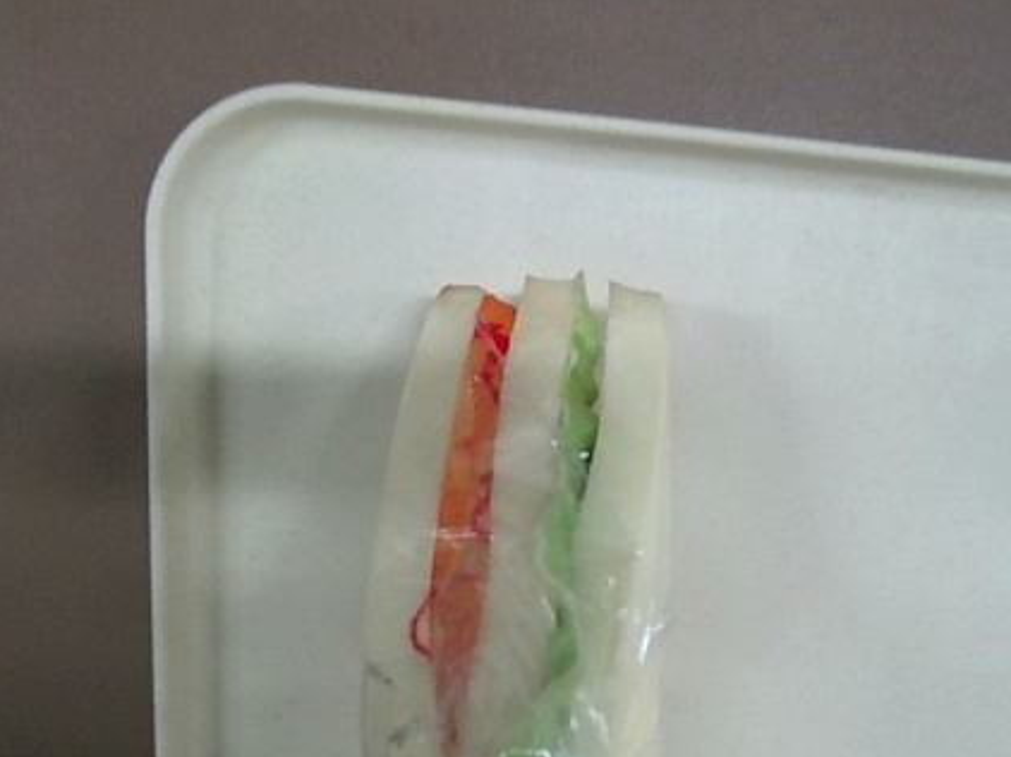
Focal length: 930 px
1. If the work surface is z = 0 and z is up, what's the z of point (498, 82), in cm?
0.0 cm
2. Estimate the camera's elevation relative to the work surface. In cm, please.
23.1 cm
